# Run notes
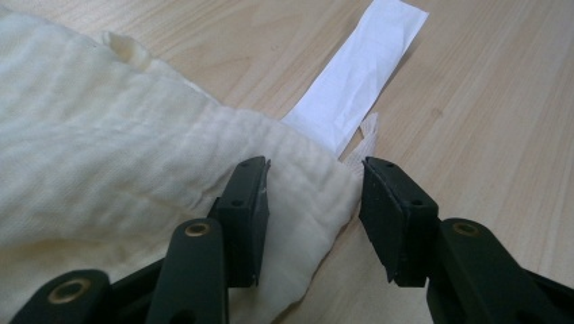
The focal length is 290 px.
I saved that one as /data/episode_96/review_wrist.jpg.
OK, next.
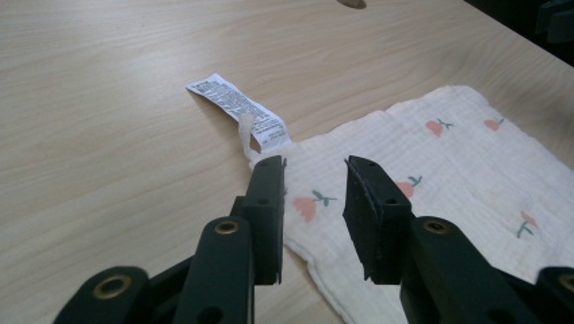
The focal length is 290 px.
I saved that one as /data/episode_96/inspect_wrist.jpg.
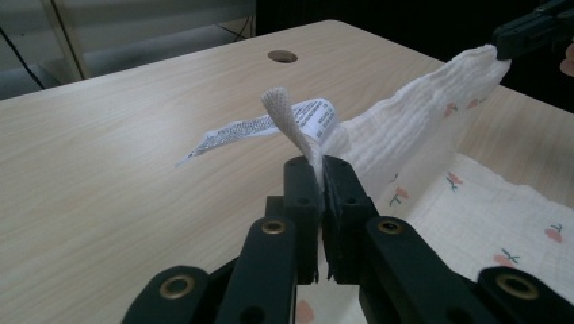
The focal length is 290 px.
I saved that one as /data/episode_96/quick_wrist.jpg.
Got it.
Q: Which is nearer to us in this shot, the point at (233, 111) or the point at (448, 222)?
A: The point at (448, 222)
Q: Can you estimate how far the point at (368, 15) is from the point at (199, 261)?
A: 1058 mm
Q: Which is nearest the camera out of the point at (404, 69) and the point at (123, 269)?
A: The point at (123, 269)
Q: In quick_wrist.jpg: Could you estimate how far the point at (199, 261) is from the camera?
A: 213 mm
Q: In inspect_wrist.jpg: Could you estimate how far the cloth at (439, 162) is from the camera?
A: 239 mm
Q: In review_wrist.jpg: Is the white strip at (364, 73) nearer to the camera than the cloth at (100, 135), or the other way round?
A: The cloth
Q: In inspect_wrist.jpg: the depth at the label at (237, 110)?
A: 214 mm
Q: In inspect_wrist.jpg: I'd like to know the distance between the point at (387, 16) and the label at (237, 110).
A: 288 mm
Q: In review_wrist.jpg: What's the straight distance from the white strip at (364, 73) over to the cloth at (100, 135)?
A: 114 mm
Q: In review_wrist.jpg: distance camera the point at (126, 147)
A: 88 mm
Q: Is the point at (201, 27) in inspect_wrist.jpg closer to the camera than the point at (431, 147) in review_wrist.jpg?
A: No
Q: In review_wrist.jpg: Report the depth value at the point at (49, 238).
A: 81 mm
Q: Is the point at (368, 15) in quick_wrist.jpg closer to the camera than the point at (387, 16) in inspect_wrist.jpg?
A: No
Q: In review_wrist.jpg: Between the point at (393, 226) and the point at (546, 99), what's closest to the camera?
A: The point at (393, 226)
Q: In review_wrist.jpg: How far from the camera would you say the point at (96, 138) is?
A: 90 mm
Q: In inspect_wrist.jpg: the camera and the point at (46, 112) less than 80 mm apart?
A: No
